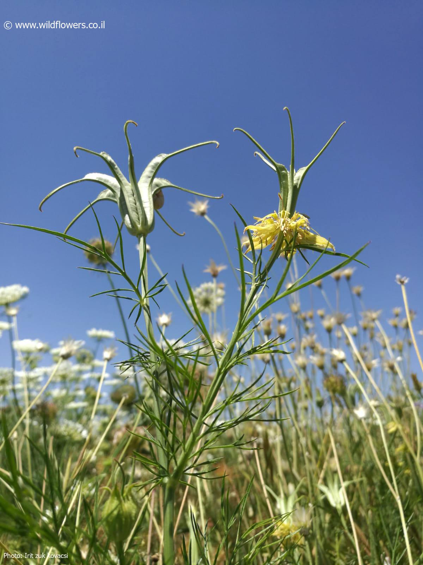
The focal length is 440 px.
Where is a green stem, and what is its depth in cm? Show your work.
Pixel: (158, 418)
Opposite edges: (140, 236), (172, 563)
Span in pixels = sqrt((172 - 140)^2 + (563 - 236)^2) = 329 px
Physical span ≈ 12.7 cm
Depth = focal length * physical span / span in pixels = 440 * 12.7 / 329 = 17.0 cm
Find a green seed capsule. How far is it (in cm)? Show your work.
Pixel: (120, 515)
Opposite edges: (116, 542), (125, 487)
Span in pixels = sqrt((125 - 116)^2 + (542 - 487)^2) = 56 px
Physical span ≈ 2.0 cm
Depth = focal length * physical span / span in pixels = 440 * 2.0 / 56 = 15.7 cm
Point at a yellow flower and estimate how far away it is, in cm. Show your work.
Pixel: (287, 228)
Opposite edges: (245, 228), (333, 246)
Span in pixels = sqrt((333 - 245)^2 + (246 - 228)^2) = 90 px
Physical span ≈ 3.9 cm
Depth = focal length * physical span / span in pixels = 440 * 3.9 / 90 = 19.1 cm
